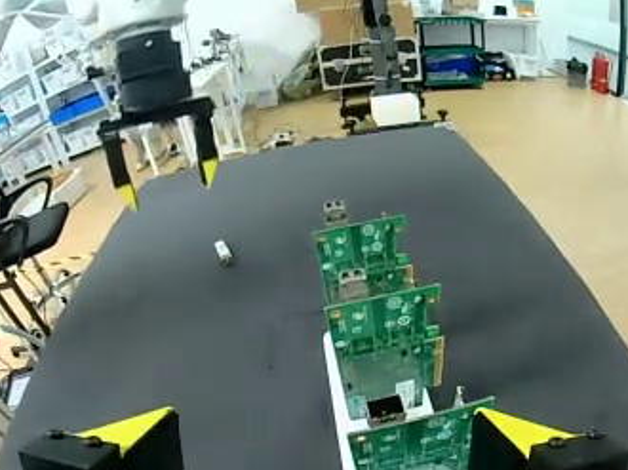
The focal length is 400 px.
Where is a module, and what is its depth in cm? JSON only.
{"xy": [389, 343], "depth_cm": 23.8}
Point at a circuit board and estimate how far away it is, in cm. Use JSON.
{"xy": [354, 244], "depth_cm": 27.7}
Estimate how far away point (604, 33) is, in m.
3.00
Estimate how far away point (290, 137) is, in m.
2.69
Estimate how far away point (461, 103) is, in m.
3.09
